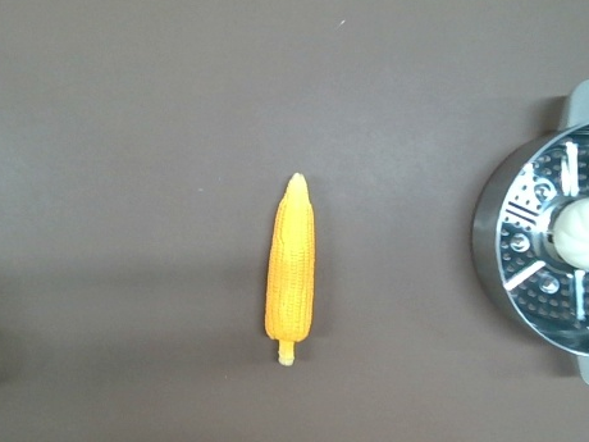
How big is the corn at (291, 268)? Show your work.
Real span ≈ 20.9 cm
Opposite edges: (285, 364), (298, 174)
Span in the image = √((298 − 285)² + (364 − 174)²) = 190 px
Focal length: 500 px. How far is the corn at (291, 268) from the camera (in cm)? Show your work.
Depth = focal length × real span / span in the image = 500 × 20.9 / 190 = 55.0 cm
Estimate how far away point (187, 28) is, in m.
0.52
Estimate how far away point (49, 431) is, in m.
0.59
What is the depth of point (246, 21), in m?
0.52
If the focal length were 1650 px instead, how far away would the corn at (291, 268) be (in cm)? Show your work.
Depth = focal length × real span / span in the image = 1650 × 20.9 / 190 = 181.5 cm
